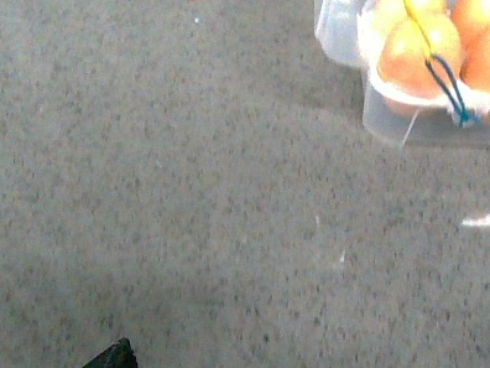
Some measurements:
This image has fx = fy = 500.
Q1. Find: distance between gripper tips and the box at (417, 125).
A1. 7.6 inches

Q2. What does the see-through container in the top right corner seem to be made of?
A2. It seems to be made of clear plastic.

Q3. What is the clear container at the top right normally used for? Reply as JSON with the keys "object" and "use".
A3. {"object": "clear container", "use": "holding or storing items"}

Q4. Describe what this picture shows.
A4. A speckled grey surface fills most of the view, with a clear container of round orange items in the top right corner and a small dark shape at the bottom edge.

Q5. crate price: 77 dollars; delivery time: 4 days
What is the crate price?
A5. 77 dollars

